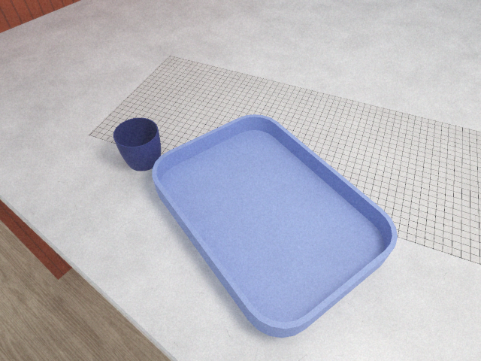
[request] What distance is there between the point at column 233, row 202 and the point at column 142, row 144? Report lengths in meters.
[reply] About 0.15m.
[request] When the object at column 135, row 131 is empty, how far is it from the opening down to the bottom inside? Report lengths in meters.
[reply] About 0.04m.
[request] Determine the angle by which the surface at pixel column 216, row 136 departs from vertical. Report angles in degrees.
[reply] About 1 degree.
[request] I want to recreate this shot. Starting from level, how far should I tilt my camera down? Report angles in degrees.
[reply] About 50 degrees.
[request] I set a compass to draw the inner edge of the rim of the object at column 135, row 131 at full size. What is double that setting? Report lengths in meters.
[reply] About 0.05m.
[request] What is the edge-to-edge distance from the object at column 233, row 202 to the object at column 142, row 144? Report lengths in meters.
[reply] About 0.01m.
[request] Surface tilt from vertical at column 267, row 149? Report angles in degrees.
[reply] About 90 degrees.
